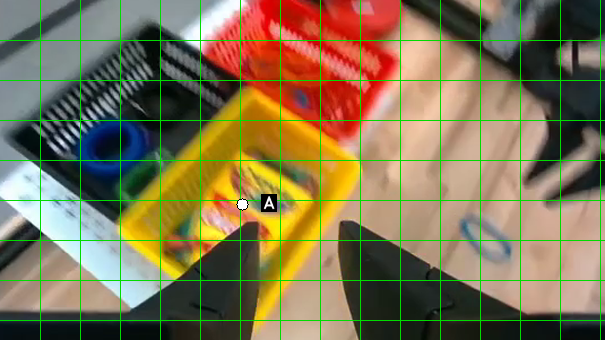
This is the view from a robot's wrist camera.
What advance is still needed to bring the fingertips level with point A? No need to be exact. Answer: Roughly 16 centimeters.
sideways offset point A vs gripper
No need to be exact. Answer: 3 centimeters to the left.
